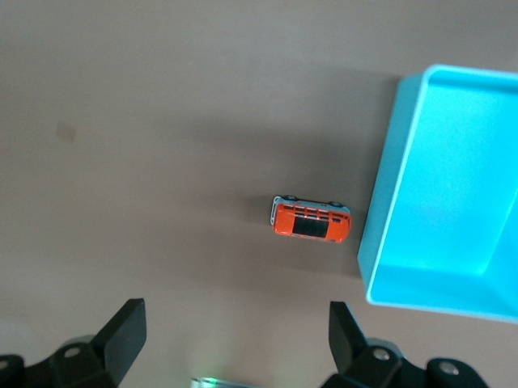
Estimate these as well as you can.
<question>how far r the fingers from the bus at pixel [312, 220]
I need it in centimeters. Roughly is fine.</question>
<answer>30 centimetres</answer>
